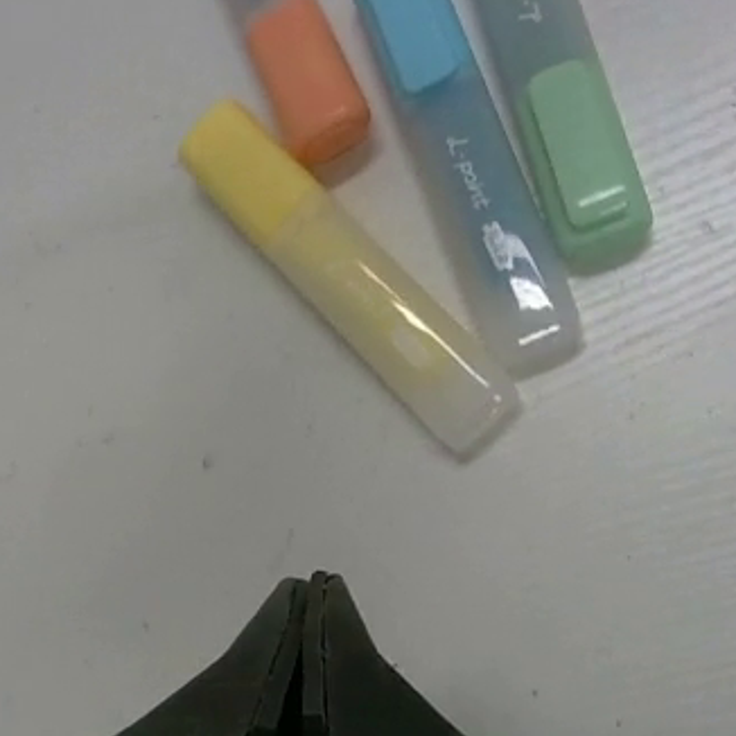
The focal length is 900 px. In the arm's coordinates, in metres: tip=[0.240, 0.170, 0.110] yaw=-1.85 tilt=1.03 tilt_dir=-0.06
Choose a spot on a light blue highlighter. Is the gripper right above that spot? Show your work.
Light blue highlighter: pixel (513, 276)
Spot straight below the gripper: (446, 591)
Offset right in the image ≈ 0.023 m
Offset up in the image ≈ 0.075 m
Image right, in the arm's axes = (cos(yaw), sin(yaw)) = (cos(-1.85), sin(-1.85)) = (-0.276, -0.961)
Image up, in the arm's axes = (-sin(yaw), cos(yaw)) = (0.961, -0.276)
Move = offset right * image right + offset up * image up = 0.023 * (-0.276, -0.961) + 0.075 * (0.961, -0.276) = (0.066, -0.043) m
Goal = tip + move = (0.240, 0.170) + (0.066, -0.043) = (0.306, 0.127) m
Length of the move = sqrt(0.066^2 + (-0.043)^2) = 0.079 m
Lined up (within 0.02 m)? 0.079 >= 0.02, so no
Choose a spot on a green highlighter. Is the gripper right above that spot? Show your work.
Green highlighter: pixel (545, 55)
Spot straight below the gripper: (446, 591)
Offset right in the image ≈ 0.034 m
Offset up in the image ≈ 0.129 m
Image right, in the arm's axes = (cos(yaw), sin(yaw)) = (cos(-1.85), sin(-1.85)) = (-0.276, -0.961)
Image up, in the arm's axes = (-sin(yaw), cos(yaw)) = (0.961, -0.276)
Move = offset right * image right + offset up * image up = 0.034 * (-0.276, -0.961) + 0.129 * (0.961, -0.276) = (0.115, -0.068) m
Goal = tip + move = (0.240, 0.170) + (0.115, -0.068) = (0.355, 0.102) m
Length of the move = sqrt(0.115^2 + (-0.068)^2) = 0.134 m
Lined up (within 0.02 m)? 0.134 >= 0.02, so no
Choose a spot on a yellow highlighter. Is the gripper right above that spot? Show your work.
Yellow highlighter: pixel (414, 344)
Spot straight below the gripper: (446, 591)
Offset right in the image ≈ -0.002 m
Offset up in the image ≈ 0.061 m
Image right, in the arm's axes = (cos(yaw), sin(yaw)) = (cos(-1.85), sin(-1.85)) = (-0.276, -0.961)
Image up, in the arm's axes = (-sin(yaw), cos(yaw)) = (0.961, -0.276)
Move = offset right * image right + offset up * image up = -0.002 * (-0.276, -0.961) + 0.061 * (0.961, -0.276) = (0.059, -0.015) m
Goal = tip + move = (0.240, 0.170) + (0.059, -0.015) = (0.299, 0.155) m
Length of the move = sqrt(0.059^2 + (-0.015)^2) = 0.061 m
Lined up (within 0.02 m)? 0.061 >= 0.02, so no
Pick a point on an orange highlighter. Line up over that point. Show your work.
Orange highlighter: pixel (319, 102)
Spot straight below the gripper: (446, 591)
Offset right in the image ≈ -0.024 m
Offset up in the image ≈ 0.126 m
Image right, in the arm's axes = (cos(yaw), sin(yaw)) = (cos(-1.85), sin(-1.85)) = (-0.276, -0.961)
Image up, in the arm's axes = (-sin(yaw), cos(yaw)) = (0.961, -0.276)
Move = offset right * image right + offset up * image up = -0.024 * (-0.276, -0.961) + 0.126 * (0.961, -0.276) = (0.128, -0.012) m
Goal = tip + move = (0.240, 0.170) + (0.128, -0.012) = (0.368, 0.158) m
Length of the move = sqrt(0.128^2 + (-0.012)^2) = 0.129 m
Lined up to begin with (within 0.02 m)? 0.129 >= 0.02, so no
